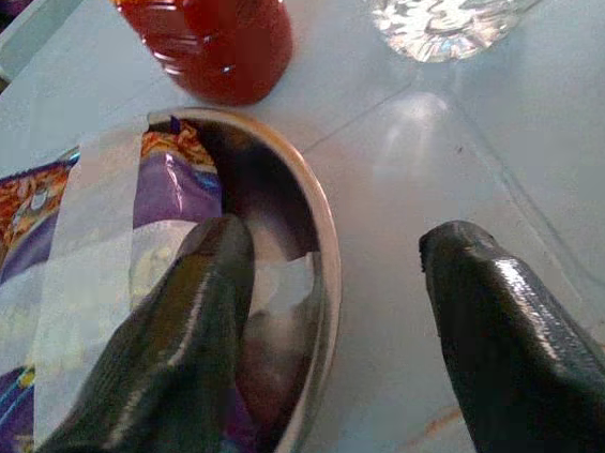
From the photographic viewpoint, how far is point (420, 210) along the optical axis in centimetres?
15.1

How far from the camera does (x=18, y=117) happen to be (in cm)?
29.6

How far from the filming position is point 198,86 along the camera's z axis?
0.637 ft

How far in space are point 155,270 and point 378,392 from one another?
7.1 cm

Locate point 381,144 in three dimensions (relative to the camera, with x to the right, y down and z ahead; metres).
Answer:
(0.032, -0.033, 0.174)

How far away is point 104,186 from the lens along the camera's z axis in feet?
0.504

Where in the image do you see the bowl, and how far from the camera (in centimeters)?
(314, 208), 13.6 centimeters

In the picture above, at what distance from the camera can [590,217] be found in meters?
0.131

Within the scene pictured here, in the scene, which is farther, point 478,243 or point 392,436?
point 392,436

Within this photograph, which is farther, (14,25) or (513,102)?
(14,25)

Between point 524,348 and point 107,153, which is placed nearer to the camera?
point 524,348

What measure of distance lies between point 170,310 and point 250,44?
0.459 ft

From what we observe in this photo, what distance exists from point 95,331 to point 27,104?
0.812 feet

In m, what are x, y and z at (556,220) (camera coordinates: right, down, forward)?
(0.079, -0.002, 0.135)

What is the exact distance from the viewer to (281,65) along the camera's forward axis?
19.5 cm

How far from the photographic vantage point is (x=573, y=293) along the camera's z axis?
0.408 feet

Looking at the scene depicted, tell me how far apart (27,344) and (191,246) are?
0.270 feet

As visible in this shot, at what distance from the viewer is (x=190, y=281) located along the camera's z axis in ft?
0.227
